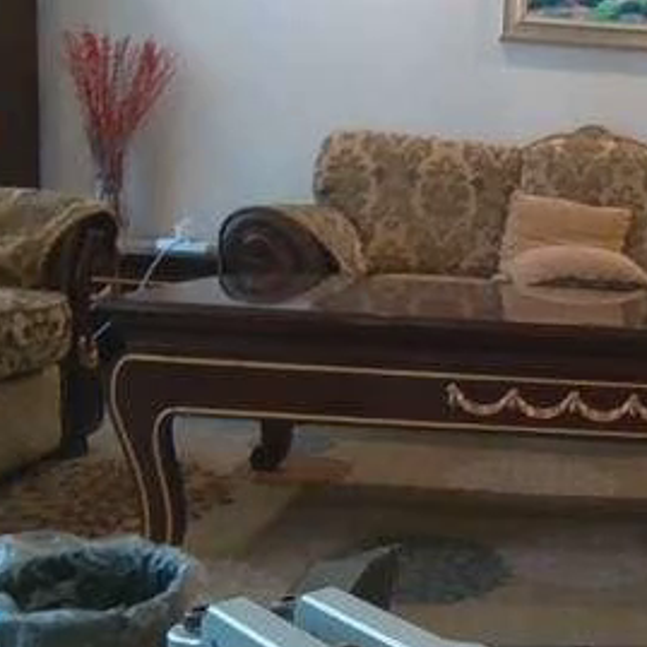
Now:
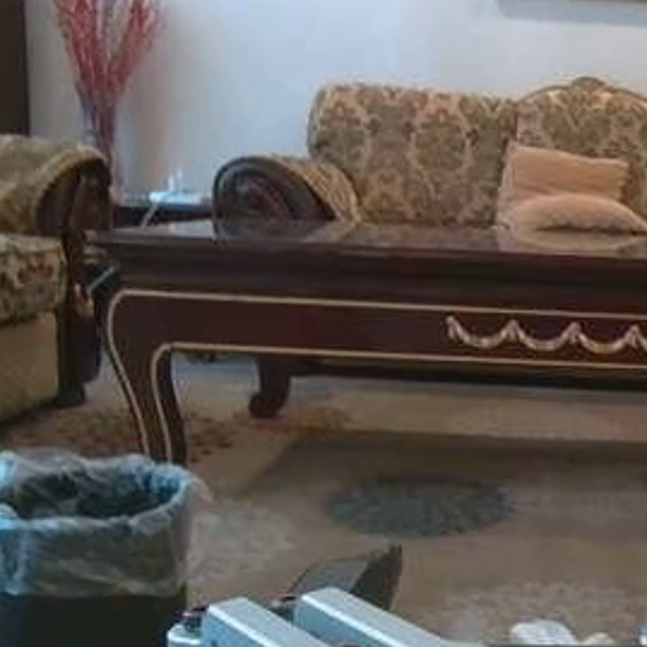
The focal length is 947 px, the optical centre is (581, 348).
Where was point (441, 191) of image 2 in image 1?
[445, 238]
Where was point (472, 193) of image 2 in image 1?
[476, 240]
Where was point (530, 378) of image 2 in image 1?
[529, 435]
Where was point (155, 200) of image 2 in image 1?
[161, 248]
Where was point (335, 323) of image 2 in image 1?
[336, 389]
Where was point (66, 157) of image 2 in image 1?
[73, 211]
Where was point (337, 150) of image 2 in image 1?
[343, 196]
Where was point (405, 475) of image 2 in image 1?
[404, 534]
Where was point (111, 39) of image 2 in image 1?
[122, 85]
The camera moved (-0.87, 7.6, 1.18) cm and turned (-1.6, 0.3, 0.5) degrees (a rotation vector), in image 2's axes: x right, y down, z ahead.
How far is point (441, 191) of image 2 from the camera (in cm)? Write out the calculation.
In image 1: (445, 238)
Lens distortion: small
With the camera's turn undone = (445, 238) rotated by (1.6, -0.3, -0.5) degrees = (438, 212)
Disparity in y = 212 - 191 = 21 px
Pixels from centre = 212 - 348 = -136 px
Depth = (focal length · move down - pixels from centre · move ahead) / disparity = (947 · 7.6 - (-136) · 1.18) / 21 = (7197.2 - (-160.48)) / 21 = 7357.68 / 21 = 350.4 cm
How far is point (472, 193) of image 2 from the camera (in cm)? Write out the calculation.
In image 1: (476, 240)
Lens distortion: small
With the camera's turn undone = (476, 240) rotated by (1.6, -0.3, -0.5) degrees = (470, 214)
Disparity in y = 214 - 193 = 21 px
Pixels from centre = 214 - 348 = -134 px
Depth = (focal length · move down - pixels from centre · move ahead) / disparity = (947 · 7.6 - (-134) · 1.18) / 21 = (7197.2 - (-158.12)) / 21 = 7355.32 / 21 = 350.3 cm
